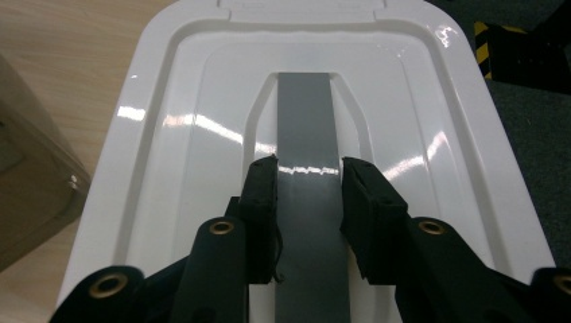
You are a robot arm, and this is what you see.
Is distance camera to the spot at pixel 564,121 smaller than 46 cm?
no
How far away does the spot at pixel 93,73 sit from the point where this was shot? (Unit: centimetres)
28.5 cm
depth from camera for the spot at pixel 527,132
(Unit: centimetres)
106.1 cm
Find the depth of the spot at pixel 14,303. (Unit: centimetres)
19.1 cm
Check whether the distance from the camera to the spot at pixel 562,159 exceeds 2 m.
no
